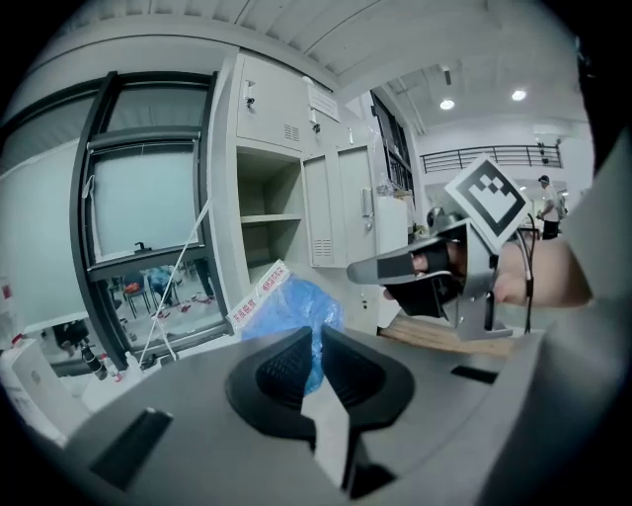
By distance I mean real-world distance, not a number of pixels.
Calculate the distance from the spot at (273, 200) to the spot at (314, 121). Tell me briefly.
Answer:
Straight line: 43.7cm.
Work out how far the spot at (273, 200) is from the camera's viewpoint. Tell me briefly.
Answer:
Approximately 75.8cm.
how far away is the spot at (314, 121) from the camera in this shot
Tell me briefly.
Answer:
Roughly 53.3cm.
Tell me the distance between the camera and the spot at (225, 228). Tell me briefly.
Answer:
I'd say 43.2cm.
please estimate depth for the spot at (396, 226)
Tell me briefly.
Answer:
98.0cm.
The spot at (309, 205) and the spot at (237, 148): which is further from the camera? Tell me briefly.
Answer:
My answer is the spot at (309, 205).
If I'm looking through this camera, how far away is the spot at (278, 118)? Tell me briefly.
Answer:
42.9cm, roughly.
